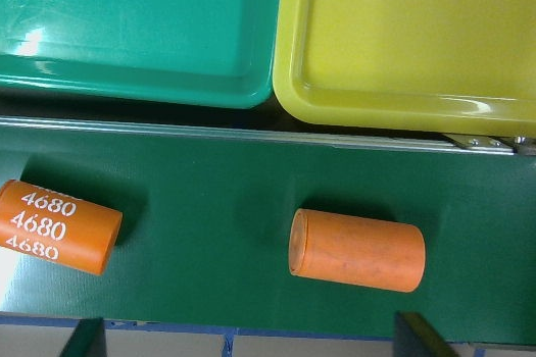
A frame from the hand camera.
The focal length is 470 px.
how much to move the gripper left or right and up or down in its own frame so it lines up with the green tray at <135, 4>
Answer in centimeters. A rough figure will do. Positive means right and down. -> (-7, -15)
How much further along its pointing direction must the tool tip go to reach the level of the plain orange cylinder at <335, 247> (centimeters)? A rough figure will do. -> 15
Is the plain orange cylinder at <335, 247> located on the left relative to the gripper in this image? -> no
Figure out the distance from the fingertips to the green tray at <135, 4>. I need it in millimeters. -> 277
